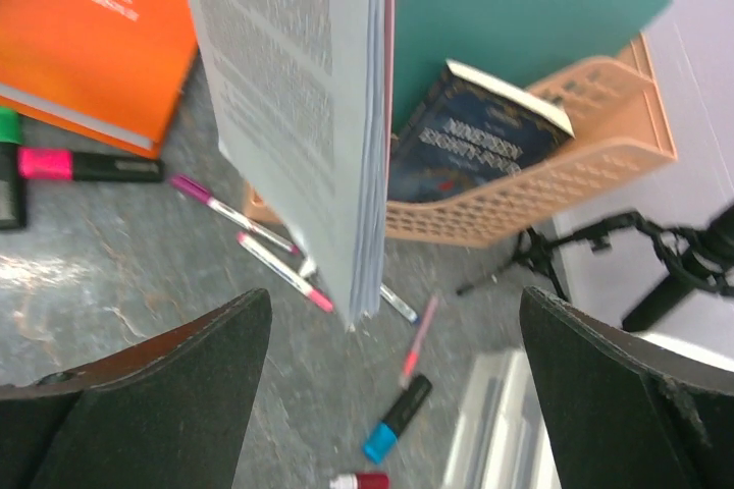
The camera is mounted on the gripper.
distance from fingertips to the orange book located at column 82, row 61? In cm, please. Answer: Around 40.2 centimetres, I'd say.
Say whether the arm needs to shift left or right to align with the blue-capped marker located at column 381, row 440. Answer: For the blue-capped marker located at column 381, row 440, it's left.
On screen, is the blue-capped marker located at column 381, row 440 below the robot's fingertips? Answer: Yes.
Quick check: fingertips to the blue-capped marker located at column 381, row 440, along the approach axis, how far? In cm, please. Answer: 4.7 centimetres ahead.
